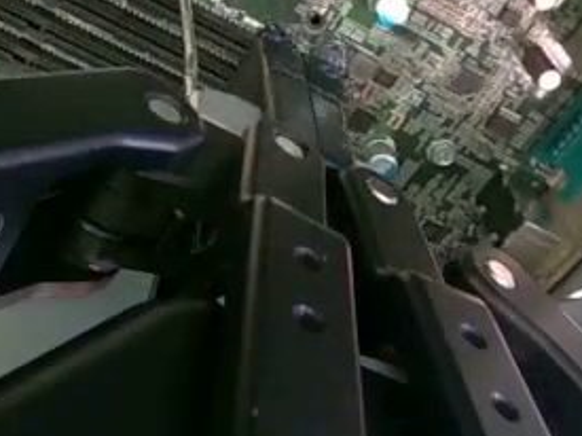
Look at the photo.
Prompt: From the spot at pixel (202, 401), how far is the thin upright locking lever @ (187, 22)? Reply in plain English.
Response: Looks like 14.0 cm.

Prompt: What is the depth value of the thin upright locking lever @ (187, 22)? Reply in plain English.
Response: The depth is 20.1 cm.

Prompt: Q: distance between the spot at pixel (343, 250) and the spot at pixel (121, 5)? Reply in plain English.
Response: About 12.7 cm.

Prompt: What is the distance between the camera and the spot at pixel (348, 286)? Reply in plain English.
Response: Somewhere near 9.3 cm.

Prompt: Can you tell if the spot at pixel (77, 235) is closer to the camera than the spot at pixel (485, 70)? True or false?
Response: true

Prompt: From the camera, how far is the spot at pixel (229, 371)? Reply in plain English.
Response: About 7.6 cm from the camera.

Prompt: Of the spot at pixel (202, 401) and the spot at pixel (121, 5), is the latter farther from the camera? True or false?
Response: true

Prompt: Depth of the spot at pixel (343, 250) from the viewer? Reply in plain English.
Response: I'd say 9.9 cm.

